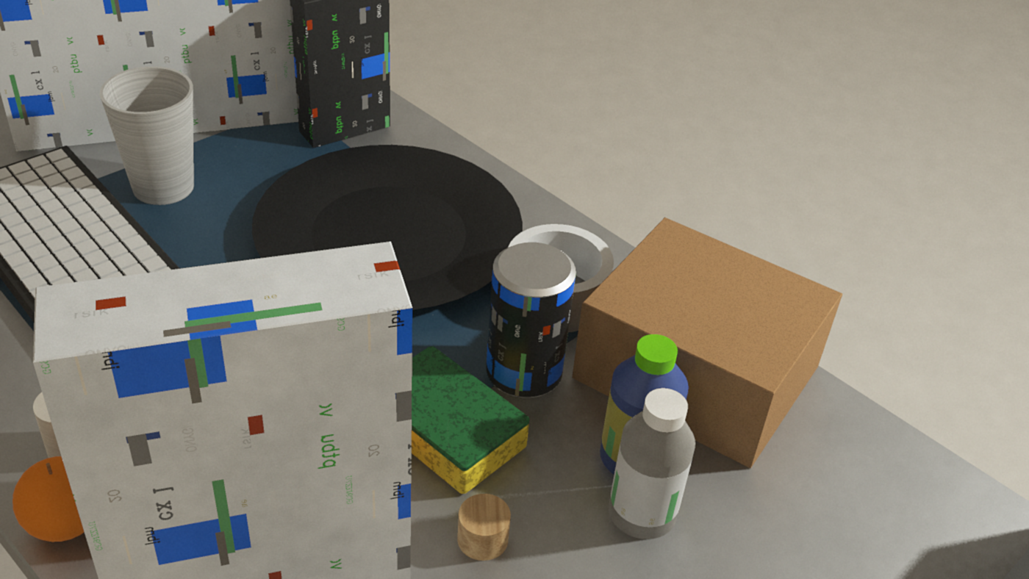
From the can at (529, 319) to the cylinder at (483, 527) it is 16.9 cm.
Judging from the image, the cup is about 13.1 cm long.
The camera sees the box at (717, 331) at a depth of 91.0 cm.
